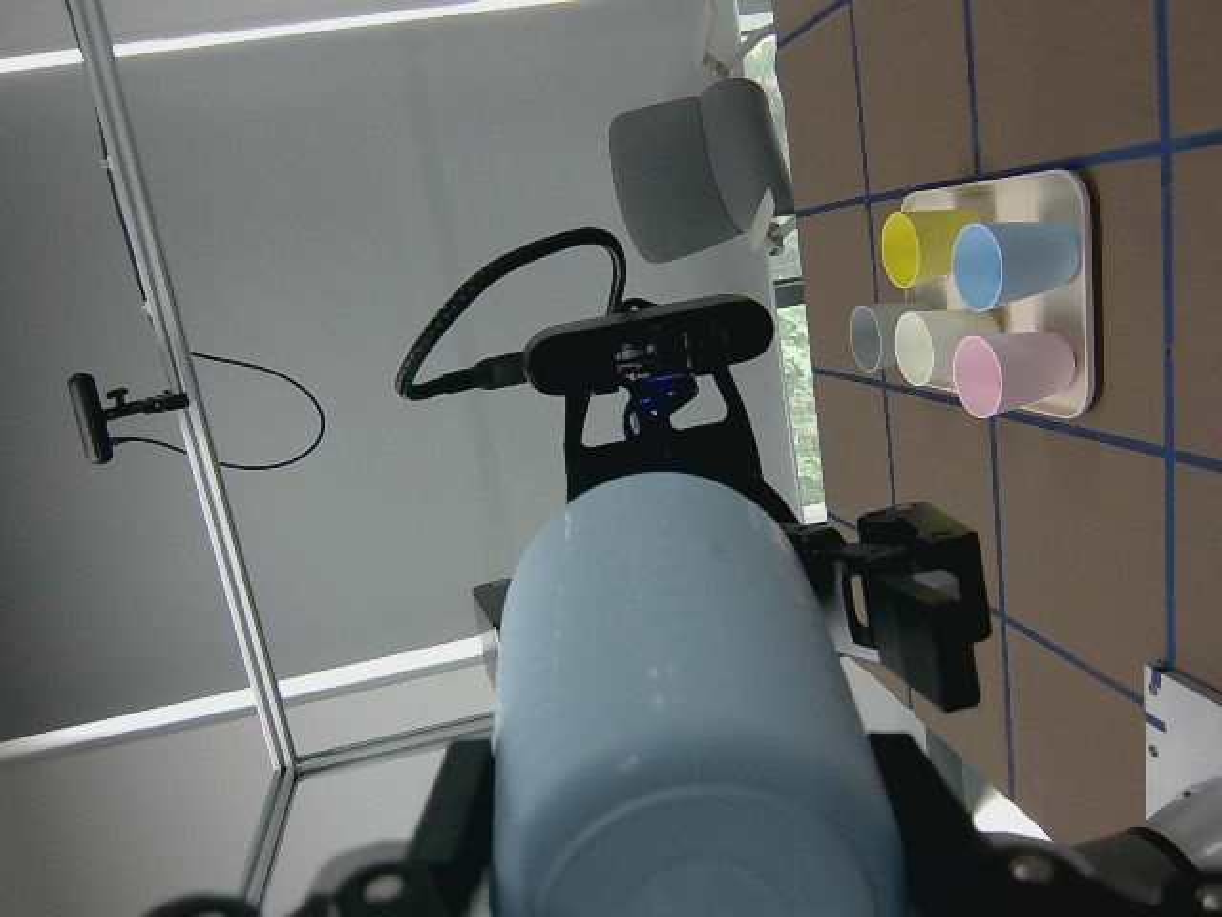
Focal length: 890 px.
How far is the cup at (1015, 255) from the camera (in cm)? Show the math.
Actual span ≈ 6.7 cm
Endpoints: (1013, 221), (1019, 299)
Span in pixels = √((1019 − 1013)² + (299 − 221)²) = 78 px
Distance = focal length × actual span ÷ span in pixels = 890 × 6.7 ÷ 78 = 76.4 cm
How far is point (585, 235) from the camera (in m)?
0.385
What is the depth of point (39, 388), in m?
2.148
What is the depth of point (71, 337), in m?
2.132
